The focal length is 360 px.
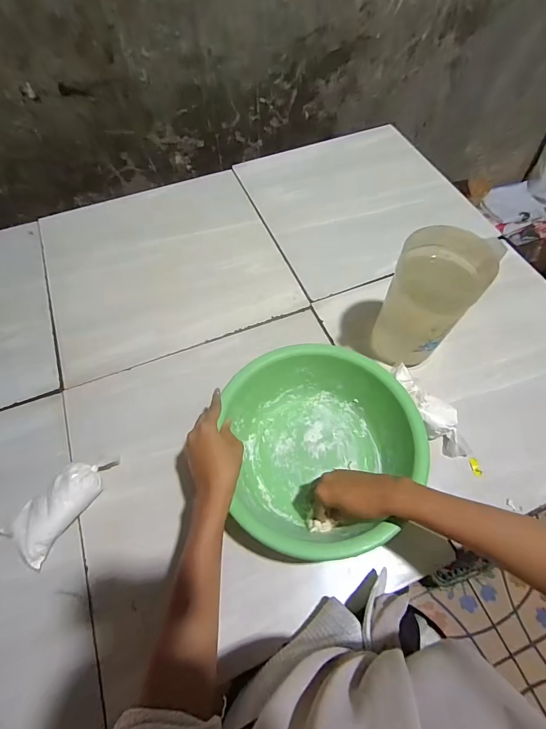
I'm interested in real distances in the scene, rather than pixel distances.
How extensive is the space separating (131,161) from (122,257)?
2.059 ft

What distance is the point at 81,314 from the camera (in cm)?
69.6

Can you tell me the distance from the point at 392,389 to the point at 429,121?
146.0 centimetres

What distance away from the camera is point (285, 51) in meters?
1.09

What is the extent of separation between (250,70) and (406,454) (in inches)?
47.46

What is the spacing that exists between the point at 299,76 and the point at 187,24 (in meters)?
0.37

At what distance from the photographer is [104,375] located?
663 millimetres

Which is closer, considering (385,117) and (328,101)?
(328,101)

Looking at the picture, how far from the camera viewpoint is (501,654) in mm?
1118

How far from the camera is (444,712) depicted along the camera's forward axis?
226 mm

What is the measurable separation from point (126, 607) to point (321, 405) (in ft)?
1.32

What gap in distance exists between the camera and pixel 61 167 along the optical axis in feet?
3.68

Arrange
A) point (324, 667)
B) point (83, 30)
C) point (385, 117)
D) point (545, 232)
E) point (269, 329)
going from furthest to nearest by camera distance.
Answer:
1. point (545, 232)
2. point (385, 117)
3. point (83, 30)
4. point (269, 329)
5. point (324, 667)

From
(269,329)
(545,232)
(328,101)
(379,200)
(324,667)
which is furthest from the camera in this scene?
(545,232)

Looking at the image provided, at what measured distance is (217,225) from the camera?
0.84 metres

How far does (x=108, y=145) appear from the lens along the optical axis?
43.88 inches

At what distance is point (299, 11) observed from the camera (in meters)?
1.03

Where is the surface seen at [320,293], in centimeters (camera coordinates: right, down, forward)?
(10.1, -14.9, 75.2)

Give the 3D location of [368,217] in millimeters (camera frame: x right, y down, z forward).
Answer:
(210, -322, 787)

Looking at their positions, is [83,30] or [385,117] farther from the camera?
[385,117]

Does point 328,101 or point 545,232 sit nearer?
point 328,101

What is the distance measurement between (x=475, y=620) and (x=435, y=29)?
1971 millimetres

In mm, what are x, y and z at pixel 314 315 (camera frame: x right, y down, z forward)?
(85, -100, 727)
